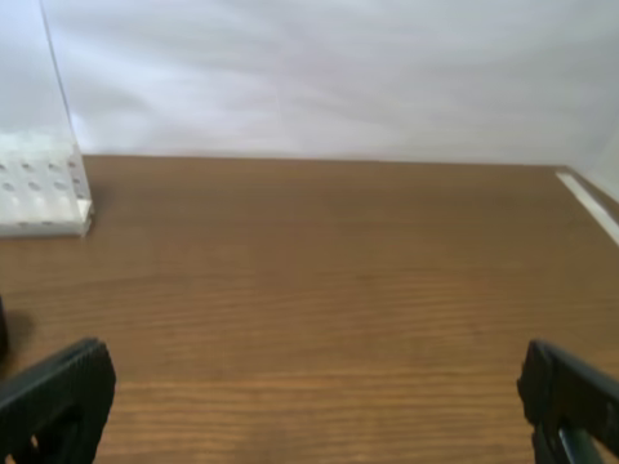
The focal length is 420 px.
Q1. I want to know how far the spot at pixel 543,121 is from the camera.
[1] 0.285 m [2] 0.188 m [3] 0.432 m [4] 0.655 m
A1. 4

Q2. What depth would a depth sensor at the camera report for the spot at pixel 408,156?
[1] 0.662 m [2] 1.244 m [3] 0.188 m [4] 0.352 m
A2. 1

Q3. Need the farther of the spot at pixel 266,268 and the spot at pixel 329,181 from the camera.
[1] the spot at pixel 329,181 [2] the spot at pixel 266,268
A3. 1

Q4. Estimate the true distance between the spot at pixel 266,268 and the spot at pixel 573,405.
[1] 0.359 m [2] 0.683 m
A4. 1

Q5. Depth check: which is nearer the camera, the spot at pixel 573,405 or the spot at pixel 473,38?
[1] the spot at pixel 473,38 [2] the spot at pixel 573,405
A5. 2

